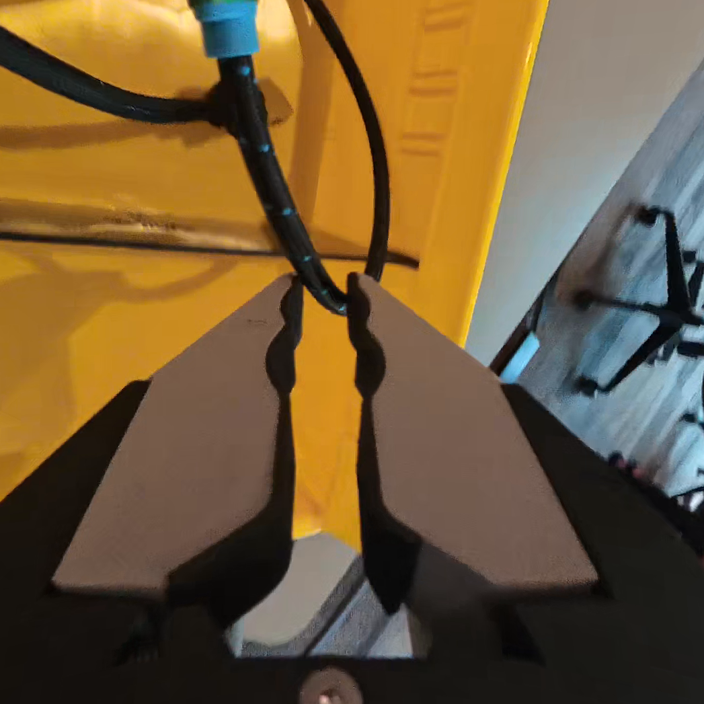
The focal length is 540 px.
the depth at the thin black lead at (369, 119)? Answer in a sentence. The z-distance from the camera to the thin black lead at (369, 119) is 8.2 in.
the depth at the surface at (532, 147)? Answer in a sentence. The z-distance from the camera to the surface at (532, 147) is 13.7 in.
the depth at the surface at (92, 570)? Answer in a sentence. The z-distance from the camera to the surface at (92, 570) is 2.5 in.
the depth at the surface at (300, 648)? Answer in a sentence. The z-distance from the camera to the surface at (300, 648) is 63.7 in.
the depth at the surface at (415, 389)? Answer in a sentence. The z-distance from the camera to the surface at (415, 389) is 3.7 in.
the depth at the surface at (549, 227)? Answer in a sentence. The z-distance from the camera to the surface at (549, 227) is 15.2 in.
